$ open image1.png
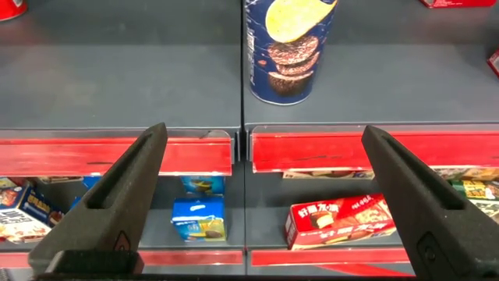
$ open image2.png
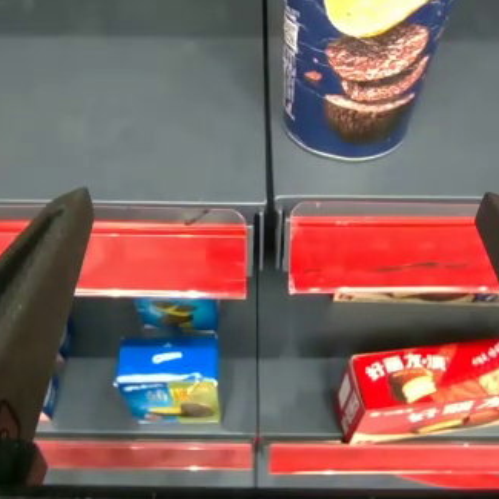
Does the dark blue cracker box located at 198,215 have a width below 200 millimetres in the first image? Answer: yes
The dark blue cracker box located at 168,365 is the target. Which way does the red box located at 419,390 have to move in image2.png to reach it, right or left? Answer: left
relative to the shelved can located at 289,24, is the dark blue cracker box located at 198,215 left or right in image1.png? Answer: left
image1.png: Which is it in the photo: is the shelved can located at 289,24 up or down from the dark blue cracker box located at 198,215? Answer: up
